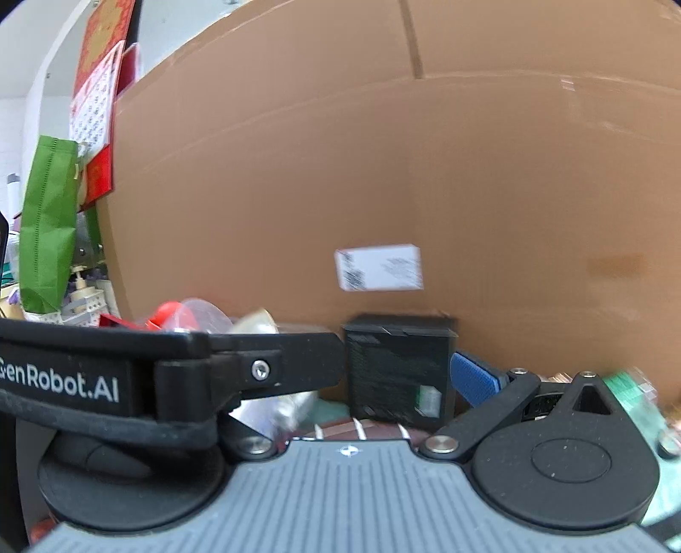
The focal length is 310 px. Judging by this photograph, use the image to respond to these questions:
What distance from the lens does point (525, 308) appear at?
26.4cm

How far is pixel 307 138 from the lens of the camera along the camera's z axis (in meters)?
0.296

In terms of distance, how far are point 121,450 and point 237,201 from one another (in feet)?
1.100

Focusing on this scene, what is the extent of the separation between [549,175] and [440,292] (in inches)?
5.84

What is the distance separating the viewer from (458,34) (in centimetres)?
21.7

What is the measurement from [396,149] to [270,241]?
16.5cm

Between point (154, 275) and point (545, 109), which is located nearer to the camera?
point (545, 109)

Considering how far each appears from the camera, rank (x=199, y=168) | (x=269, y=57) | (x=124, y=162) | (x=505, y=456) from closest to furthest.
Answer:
(x=505, y=456), (x=269, y=57), (x=199, y=168), (x=124, y=162)

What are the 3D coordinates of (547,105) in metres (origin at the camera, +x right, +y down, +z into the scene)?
(0.174, -0.151, 0.210)

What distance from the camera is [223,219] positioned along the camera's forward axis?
0.358 m

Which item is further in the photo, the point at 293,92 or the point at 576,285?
the point at 293,92

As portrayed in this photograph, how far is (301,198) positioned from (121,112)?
0.433 m

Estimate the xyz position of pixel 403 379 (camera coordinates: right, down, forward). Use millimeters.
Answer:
(47, 89, 266)

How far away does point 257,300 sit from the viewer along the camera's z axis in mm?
365

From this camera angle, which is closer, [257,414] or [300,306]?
[257,414]

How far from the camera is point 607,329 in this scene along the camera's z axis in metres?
0.237

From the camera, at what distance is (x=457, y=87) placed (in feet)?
0.770

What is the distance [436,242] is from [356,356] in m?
0.125

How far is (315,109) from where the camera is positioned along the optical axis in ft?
0.937

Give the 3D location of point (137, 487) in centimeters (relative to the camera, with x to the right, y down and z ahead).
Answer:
(-3.6, 3.6, 3.6)

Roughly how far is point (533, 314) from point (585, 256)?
0.247 feet

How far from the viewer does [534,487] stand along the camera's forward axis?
0.037 meters

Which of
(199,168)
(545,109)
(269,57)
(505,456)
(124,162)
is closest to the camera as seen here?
(505,456)
